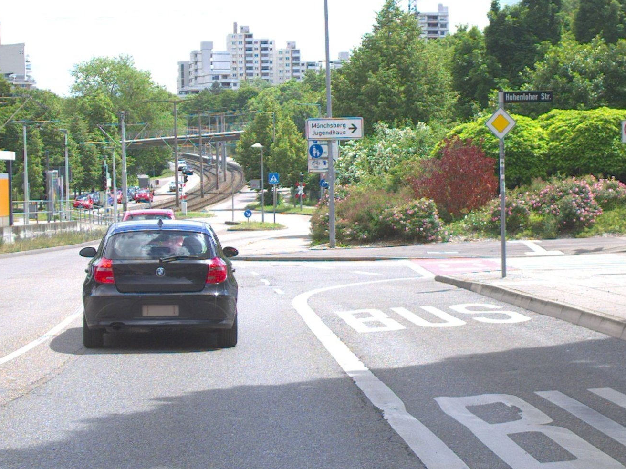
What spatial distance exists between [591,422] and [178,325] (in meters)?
6.44

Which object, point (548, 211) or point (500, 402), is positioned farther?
point (548, 211)

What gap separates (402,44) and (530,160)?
17384 mm

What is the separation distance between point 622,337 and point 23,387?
6631 millimetres

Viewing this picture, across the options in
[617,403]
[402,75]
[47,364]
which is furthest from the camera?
[402,75]

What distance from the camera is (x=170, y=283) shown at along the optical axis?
16958mm

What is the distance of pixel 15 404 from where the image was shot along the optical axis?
1281cm

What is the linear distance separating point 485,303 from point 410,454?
1339 centimetres

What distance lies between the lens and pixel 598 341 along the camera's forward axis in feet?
56.1

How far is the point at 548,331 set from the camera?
18676 mm

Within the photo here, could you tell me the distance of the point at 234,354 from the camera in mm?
17243

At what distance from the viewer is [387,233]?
46.9m

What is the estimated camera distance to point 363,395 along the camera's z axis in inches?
526

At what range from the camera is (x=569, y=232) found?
4539cm

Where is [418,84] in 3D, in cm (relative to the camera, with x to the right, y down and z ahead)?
(463, -653, 7191)

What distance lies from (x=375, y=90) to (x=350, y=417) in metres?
62.6

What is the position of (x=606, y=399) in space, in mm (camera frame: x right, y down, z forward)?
(2258, 1260, 12653)

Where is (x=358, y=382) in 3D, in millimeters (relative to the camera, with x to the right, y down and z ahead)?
(401, 1307, 14467)

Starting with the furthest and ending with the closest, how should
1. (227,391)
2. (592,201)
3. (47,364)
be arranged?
(592,201), (47,364), (227,391)

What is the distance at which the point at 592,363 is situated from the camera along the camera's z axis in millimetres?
15129

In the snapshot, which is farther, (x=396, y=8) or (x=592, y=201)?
(x=396, y=8)

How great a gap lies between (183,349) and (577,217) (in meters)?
29.2

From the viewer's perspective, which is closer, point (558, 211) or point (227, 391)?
point (227, 391)
